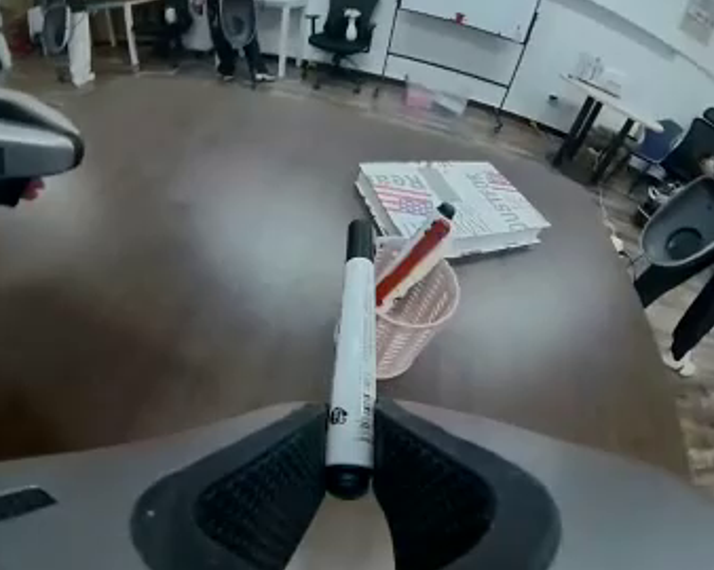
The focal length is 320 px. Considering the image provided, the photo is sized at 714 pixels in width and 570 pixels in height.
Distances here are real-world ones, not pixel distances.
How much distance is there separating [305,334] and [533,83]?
3640 millimetres

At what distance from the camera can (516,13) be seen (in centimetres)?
203.8

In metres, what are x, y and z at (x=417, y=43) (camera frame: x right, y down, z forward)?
(0.594, -2.312, 2.532)

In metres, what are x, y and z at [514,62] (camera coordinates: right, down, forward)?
(1.544, -2.109, 2.454)

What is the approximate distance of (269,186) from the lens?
42.9 cm

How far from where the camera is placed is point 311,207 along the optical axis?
41.7 centimetres

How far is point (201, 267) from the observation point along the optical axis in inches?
12.89

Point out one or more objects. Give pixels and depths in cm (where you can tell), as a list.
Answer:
- flag cover (461, 199): 43.1 cm
- red pen (415, 260): 24.4 cm
- white marker (351, 359): 12.4 cm
- pink mesh pen holder (410, 309)

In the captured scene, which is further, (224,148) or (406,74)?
(406,74)

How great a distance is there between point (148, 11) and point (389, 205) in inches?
170.69

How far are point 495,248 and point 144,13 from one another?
4.476 meters

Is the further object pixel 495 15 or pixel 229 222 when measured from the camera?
pixel 495 15

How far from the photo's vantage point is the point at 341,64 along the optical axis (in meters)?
2.831

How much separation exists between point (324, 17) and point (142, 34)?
204.2 cm

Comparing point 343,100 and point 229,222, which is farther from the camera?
point 343,100

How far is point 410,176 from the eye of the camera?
445 millimetres

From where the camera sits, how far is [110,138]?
1.467 feet

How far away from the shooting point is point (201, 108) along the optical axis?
0.554 meters
